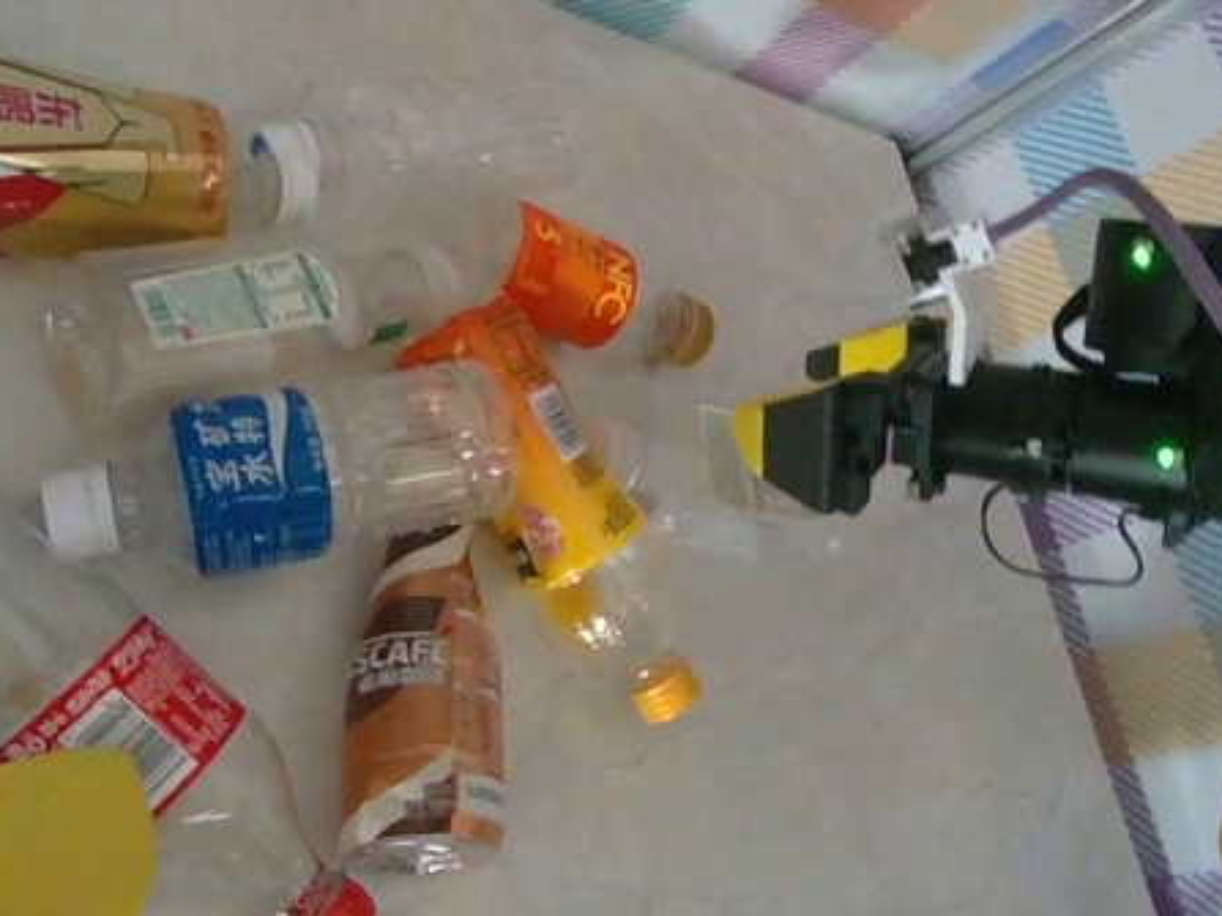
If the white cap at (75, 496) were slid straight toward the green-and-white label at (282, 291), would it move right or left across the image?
right
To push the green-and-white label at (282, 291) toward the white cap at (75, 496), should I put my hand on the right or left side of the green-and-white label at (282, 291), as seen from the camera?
right
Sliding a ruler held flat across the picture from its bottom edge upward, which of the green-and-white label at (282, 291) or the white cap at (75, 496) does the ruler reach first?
the white cap
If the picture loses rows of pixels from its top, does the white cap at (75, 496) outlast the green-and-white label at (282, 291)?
yes
